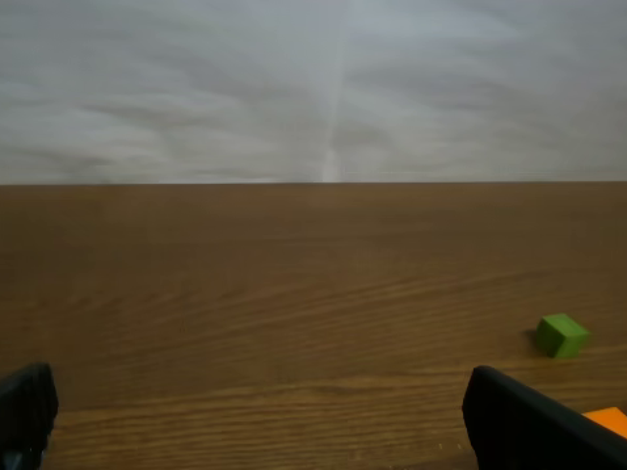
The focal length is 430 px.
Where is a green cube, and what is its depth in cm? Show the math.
Pixel: (562, 336)
Endpoints: (547, 355), (570, 320)
Span in the image = √((570 - 547)² + (355 - 320)²) = 42 px
Physical span ≈ 3.7 cm
Depth = focal length · physical span / span in the image = 430 · 3.7 / 42 = 37.9 cm
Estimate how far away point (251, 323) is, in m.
0.381
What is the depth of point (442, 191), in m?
0.697
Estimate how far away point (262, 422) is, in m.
0.293
